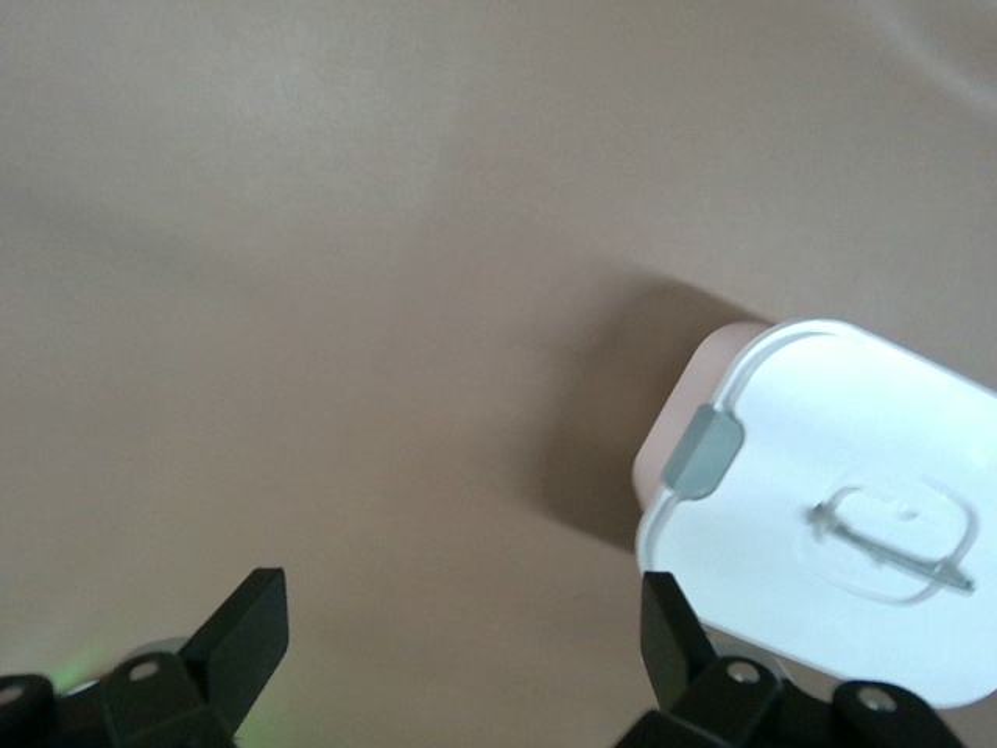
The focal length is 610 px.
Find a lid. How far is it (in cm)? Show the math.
Position in the image: (818, 521)
Opposite edges: (796, 659), (920, 359)
Span in pixels = √((920 - 796)² + (659 - 359)²) = 325 px
True span ≈ 24.1 cm
Distance = focal length · true span / span in pixels = 610 · 24.1 / 325 = 45.2 cm
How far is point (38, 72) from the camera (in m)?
0.49
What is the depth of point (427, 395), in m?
0.56
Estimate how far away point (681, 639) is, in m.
0.12
